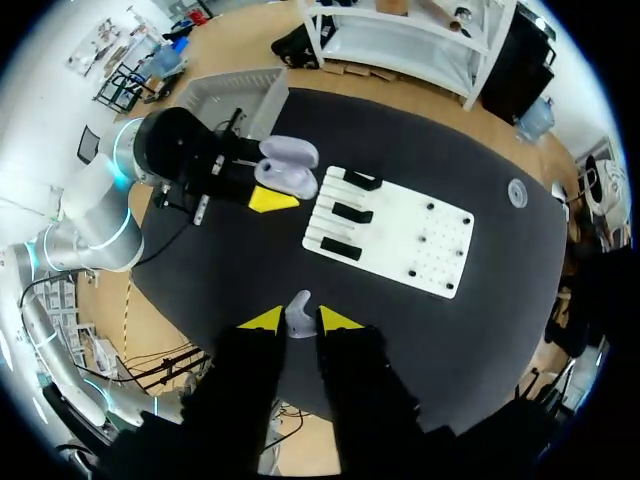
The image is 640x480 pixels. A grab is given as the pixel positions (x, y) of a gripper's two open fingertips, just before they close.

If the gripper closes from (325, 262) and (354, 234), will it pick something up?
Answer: Yes

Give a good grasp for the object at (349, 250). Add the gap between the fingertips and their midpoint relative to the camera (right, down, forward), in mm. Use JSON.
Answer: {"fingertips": [[337, 260], [345, 237]], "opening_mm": 42, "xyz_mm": [58, 27, 355]}

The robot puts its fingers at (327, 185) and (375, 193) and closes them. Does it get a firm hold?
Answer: No

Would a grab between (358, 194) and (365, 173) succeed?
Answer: Yes

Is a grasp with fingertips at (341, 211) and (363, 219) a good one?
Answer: No

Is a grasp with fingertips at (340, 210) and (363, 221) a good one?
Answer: No

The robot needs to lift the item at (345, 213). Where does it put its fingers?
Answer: [[348, 226], [355, 204]]

